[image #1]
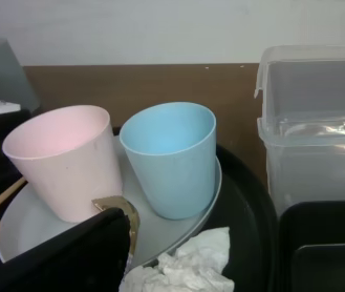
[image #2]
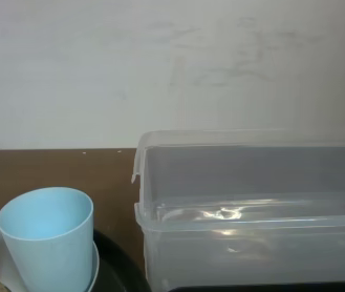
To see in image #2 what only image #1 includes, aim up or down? down
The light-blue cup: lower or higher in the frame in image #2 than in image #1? lower
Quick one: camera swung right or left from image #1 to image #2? right
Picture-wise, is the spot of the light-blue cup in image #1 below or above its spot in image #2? above
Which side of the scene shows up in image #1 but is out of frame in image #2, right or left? left
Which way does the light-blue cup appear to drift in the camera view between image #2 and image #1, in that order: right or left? right
